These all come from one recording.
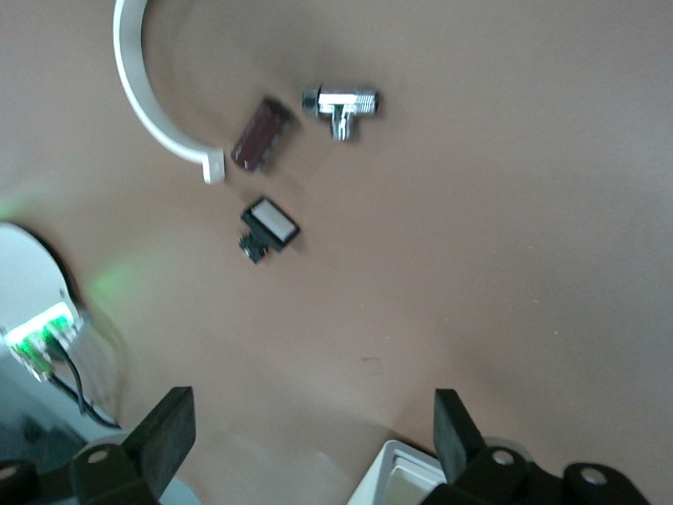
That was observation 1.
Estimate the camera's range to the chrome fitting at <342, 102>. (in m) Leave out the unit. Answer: 0.311
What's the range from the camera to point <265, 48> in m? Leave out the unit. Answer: 0.332
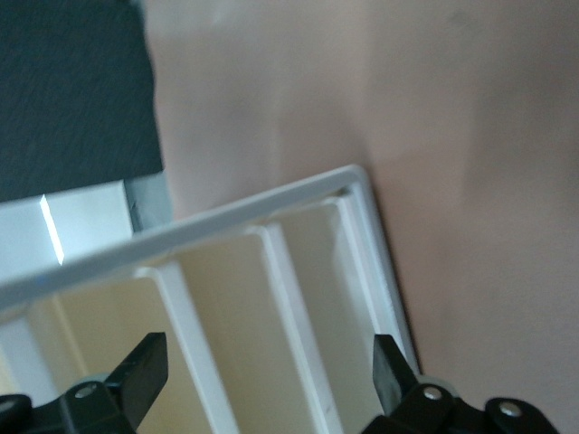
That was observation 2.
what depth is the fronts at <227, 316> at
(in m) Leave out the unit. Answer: 0.223
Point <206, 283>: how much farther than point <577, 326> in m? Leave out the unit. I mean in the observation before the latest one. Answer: 0.126
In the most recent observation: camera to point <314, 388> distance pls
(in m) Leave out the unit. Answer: 0.229
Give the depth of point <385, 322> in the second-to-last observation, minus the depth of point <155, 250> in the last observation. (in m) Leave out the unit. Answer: 0.237
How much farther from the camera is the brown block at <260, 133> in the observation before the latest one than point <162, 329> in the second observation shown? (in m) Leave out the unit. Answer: 0.083
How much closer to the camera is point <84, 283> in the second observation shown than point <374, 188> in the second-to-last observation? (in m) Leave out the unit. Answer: 0.197
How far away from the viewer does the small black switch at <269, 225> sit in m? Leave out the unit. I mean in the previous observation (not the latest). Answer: 0.376
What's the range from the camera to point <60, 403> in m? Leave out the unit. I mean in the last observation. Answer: 0.100
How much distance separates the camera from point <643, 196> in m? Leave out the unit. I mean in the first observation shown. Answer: 0.290
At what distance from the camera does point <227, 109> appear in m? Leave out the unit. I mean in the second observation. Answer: 0.404
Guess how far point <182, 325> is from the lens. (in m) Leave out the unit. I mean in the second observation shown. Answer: 0.198
